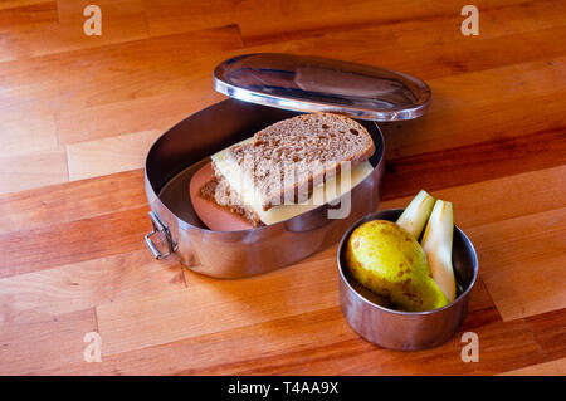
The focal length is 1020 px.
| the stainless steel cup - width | 9.5 cm. |
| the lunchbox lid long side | 16.6 cm. |
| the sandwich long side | 13.3 cm. |
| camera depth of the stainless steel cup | 66.4 cm. |
